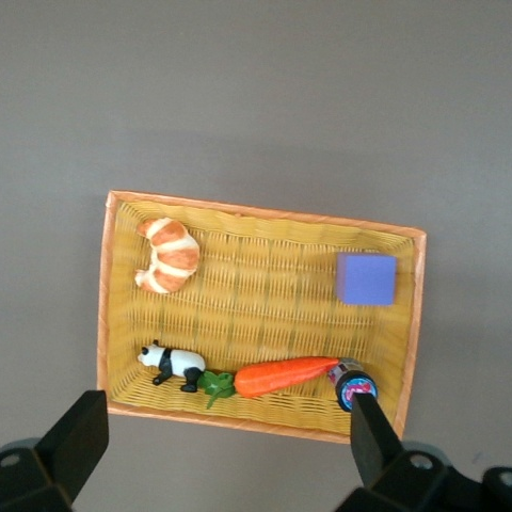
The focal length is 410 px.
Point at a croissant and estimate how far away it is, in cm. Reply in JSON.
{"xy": [174, 258], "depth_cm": 52.1}
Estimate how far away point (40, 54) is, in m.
0.552
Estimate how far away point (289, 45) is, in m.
0.547
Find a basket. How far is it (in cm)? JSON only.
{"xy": [259, 301], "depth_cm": 57.2}
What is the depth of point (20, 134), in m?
0.562
